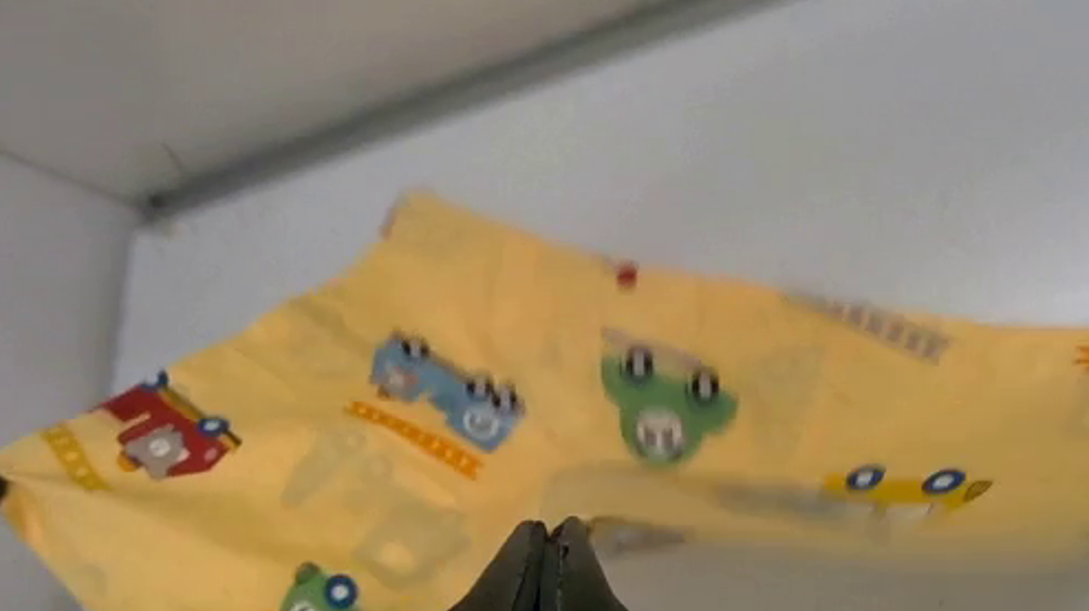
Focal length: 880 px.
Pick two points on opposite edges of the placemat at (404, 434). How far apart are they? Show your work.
Physical size: about 52.4 cm
Endpoints: (3, 504), (1033, 326)
Apparent size = sqrt((1033 - 3)^2 + (504 - 326)^2) = 1045 px
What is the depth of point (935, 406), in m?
0.424
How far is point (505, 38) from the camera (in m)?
0.589
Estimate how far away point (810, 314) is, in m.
0.469
